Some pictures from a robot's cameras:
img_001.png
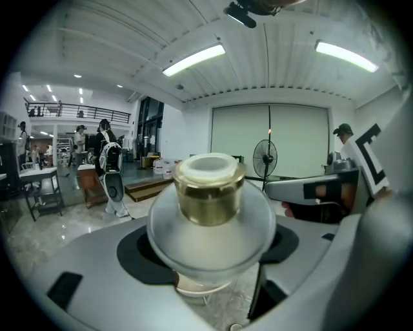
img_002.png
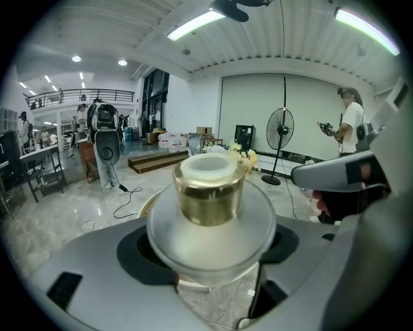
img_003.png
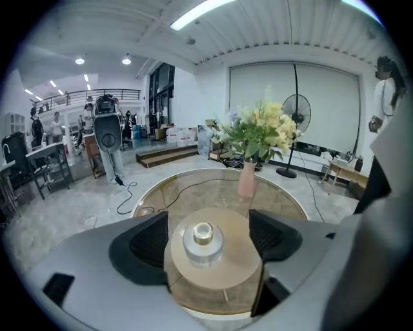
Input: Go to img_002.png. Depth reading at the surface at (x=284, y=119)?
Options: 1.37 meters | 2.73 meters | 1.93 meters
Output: 1.37 meters
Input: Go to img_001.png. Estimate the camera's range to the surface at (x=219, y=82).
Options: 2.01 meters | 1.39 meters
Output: 2.01 meters
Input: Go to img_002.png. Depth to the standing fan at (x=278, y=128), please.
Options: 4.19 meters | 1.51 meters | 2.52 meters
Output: 1.51 meters
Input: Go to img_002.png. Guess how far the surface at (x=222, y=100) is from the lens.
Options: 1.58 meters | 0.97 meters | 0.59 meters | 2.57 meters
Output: 2.57 meters
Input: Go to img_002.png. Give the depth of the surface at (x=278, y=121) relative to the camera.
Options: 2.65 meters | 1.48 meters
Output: 1.48 meters
